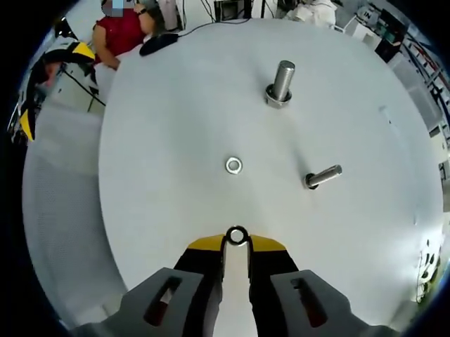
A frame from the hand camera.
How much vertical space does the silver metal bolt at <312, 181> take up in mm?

62 mm

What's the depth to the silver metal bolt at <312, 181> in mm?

145 mm

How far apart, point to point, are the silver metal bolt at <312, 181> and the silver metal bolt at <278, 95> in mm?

113 mm

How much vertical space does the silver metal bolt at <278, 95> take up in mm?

69 mm

